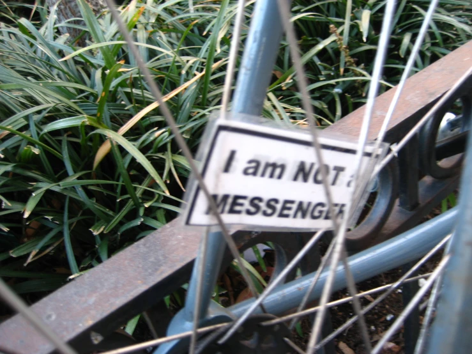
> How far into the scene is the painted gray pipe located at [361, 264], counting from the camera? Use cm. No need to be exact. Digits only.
37
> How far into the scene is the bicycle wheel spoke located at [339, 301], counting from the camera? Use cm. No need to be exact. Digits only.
34
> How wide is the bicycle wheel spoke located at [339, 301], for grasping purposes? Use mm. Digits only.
2
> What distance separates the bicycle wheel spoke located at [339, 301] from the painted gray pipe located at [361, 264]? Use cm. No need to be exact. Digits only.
4
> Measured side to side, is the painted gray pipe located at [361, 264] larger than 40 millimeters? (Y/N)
N.
